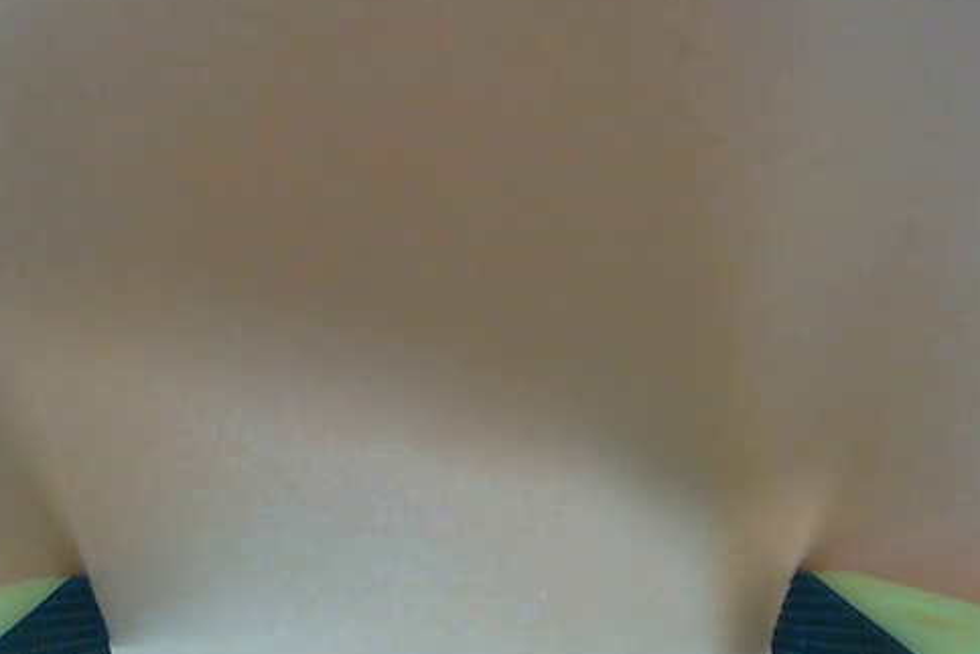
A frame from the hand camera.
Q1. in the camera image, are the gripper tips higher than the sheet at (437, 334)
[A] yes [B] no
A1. B

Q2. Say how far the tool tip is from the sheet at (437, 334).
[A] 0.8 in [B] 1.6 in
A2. B

